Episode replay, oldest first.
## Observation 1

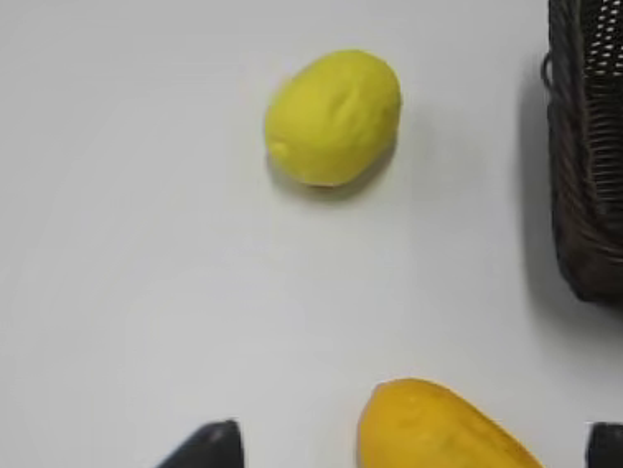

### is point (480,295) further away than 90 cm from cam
No

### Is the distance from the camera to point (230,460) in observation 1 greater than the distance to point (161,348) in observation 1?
No

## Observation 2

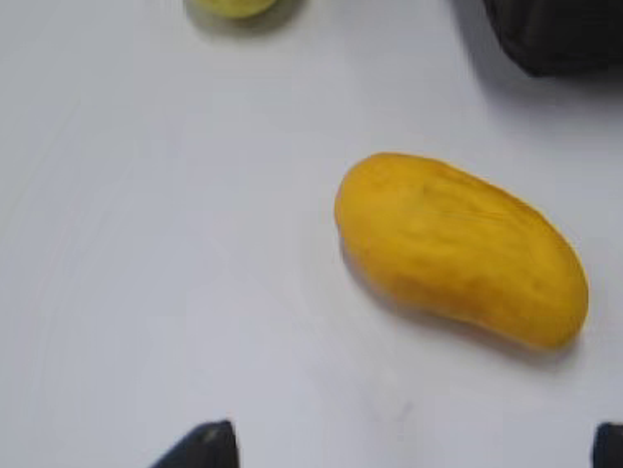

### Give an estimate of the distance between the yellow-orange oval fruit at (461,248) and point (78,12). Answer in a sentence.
The real-world distance between the yellow-orange oval fruit at (461,248) and point (78,12) is approximately 25.6 cm.

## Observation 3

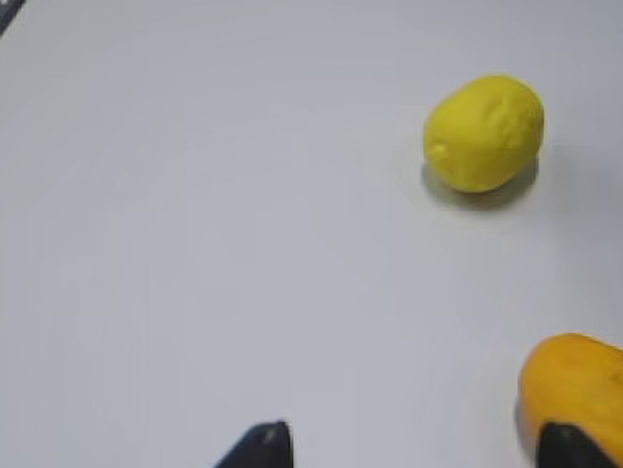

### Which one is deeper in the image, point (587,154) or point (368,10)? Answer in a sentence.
Looking at point (368,10) and point (587,154), the one further back is point (368,10).

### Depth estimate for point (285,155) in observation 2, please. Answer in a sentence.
The image puts point (285,155) in observation 2 at a depth of 40.7 cm.

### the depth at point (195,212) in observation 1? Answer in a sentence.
The estimated depth of point (195,212) in observation 1 from the camera is 44.1 cm.

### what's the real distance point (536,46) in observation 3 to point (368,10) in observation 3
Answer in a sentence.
As the crow flies, point (536,46) in observation 3 to point (368,10) in observation 3 is 12.8 cm.

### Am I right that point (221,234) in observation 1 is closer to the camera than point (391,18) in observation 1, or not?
Yes

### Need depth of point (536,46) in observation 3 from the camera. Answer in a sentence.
The camera sees point (536,46) in observation 3 at a depth of 58.7 cm.

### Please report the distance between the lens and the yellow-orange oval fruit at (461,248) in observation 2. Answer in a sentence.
Relative to the camera, the yellow-orange oval fruit at (461,248) in observation 2 sits at a depth of 32.3 cm.

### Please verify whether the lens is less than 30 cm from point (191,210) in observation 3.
No

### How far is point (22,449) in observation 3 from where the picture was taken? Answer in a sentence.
The distance between the camera and point (22,449) in observation 3 comes out to 37.6 cm.

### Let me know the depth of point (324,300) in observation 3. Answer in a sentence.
From where the picture was taken, point (324,300) in observation 3 is about 43.1 cm away.

